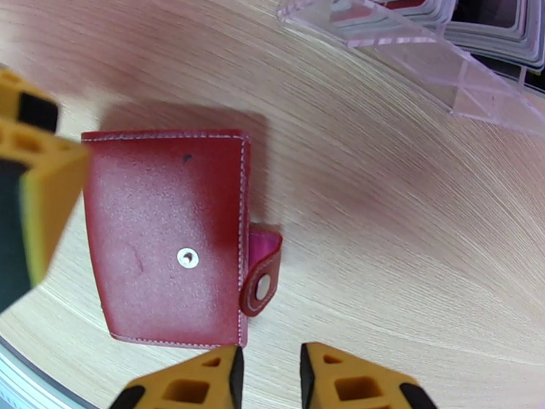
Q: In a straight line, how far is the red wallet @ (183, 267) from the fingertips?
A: ~5.7 cm
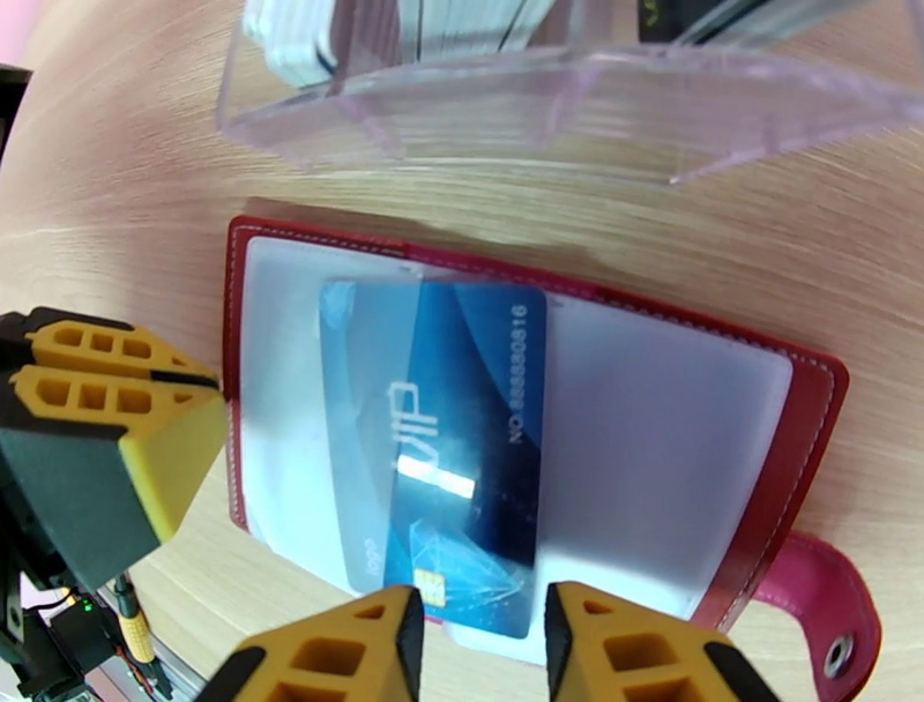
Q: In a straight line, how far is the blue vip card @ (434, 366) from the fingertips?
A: ~5.1 cm
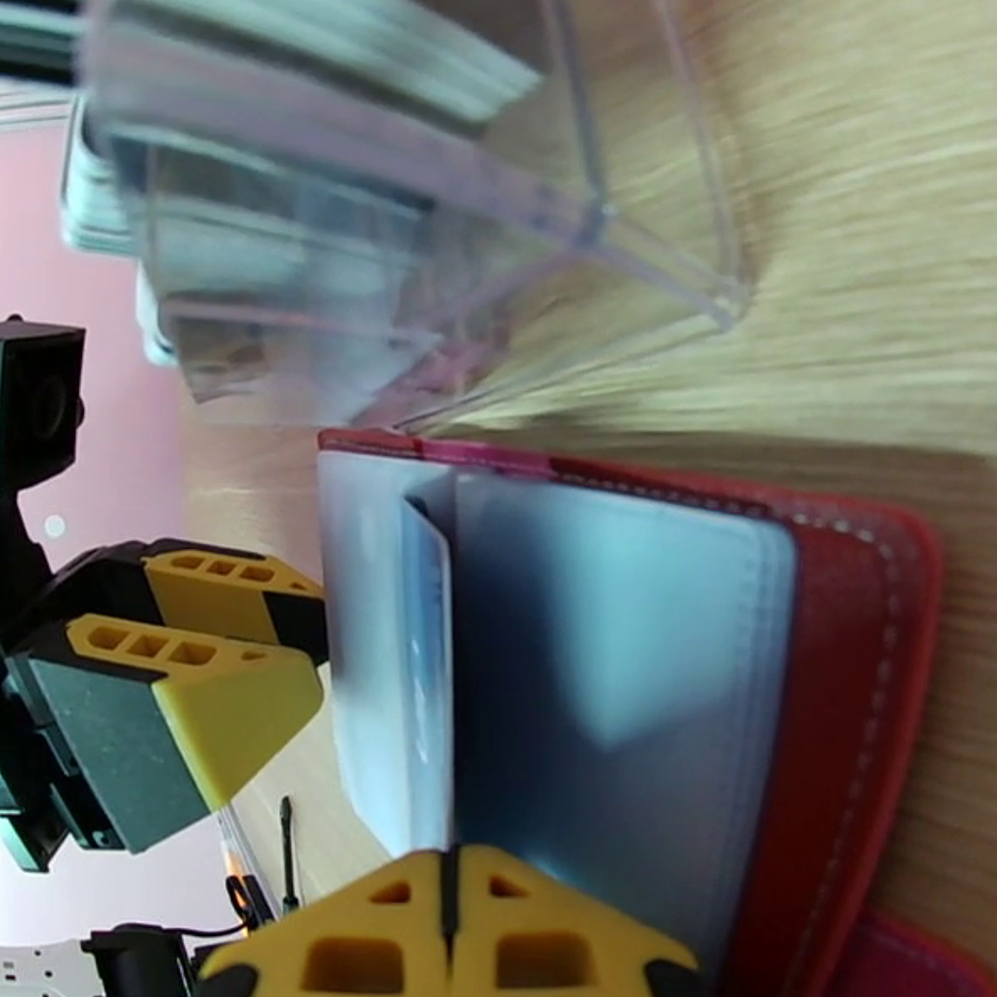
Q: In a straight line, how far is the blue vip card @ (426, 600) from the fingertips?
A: ~4.9 cm
